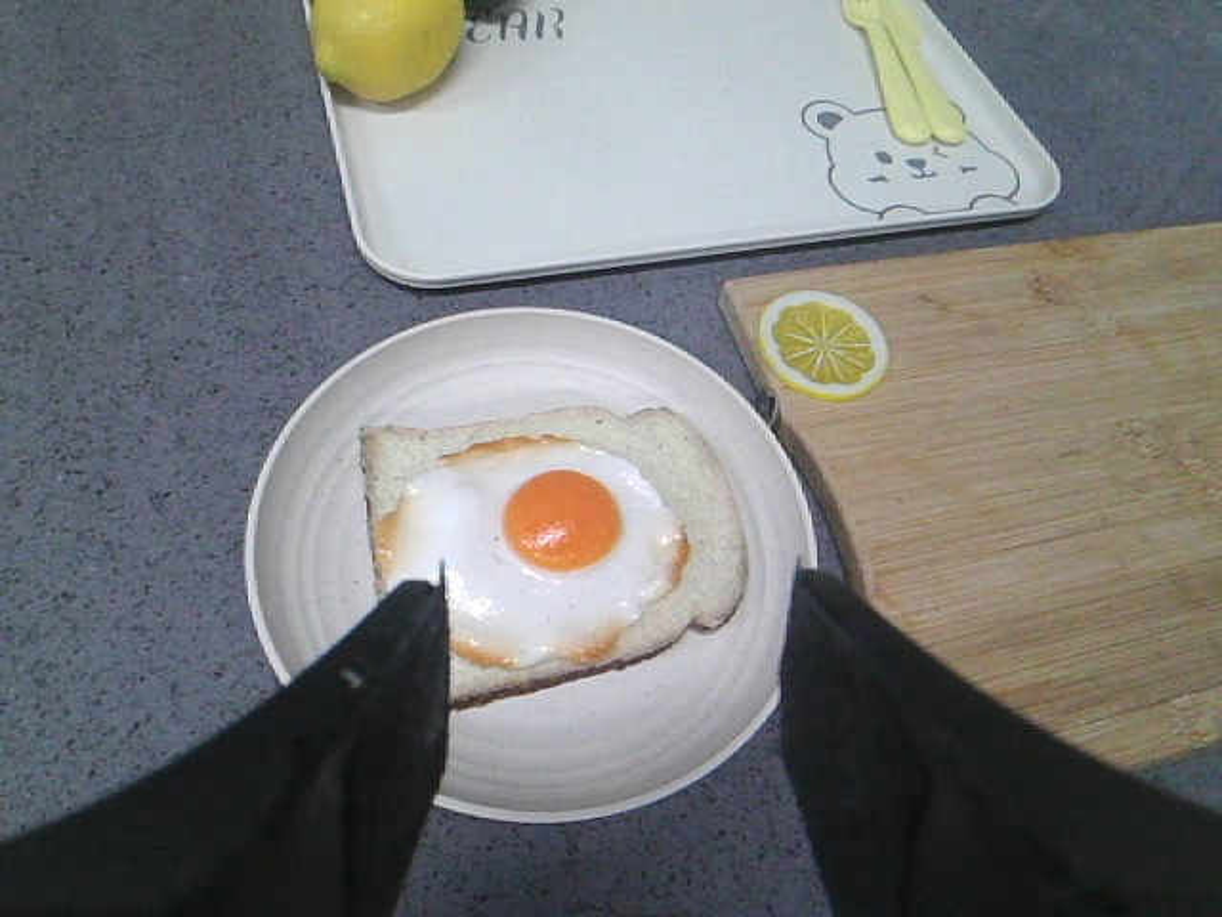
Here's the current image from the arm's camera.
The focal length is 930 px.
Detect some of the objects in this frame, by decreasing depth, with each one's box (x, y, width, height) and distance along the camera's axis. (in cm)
- yellow spoon: [842, 0, 90, 145]; 53.0 cm
- white bear tray: [323, 0, 737, 287]; 48.7 cm
- yellow fruit: [311, 0, 153, 101]; 44.0 cm
- lemon slice: [758, 290, 132, 111]; 40.8 cm
- wooden cutting board: [722, 224, 500, 544]; 38.5 cm
- bread slice: [361, 407, 386, 300]; 35.8 cm
- fried egg: [374, 436, 313, 233]; 32.4 cm
- white round plate: [246, 308, 569, 513]; 31.1 cm
- black object: [781, 571, 441, 346]; 8.0 cm
- black object: [0, 583, 449, 334]; 7.5 cm

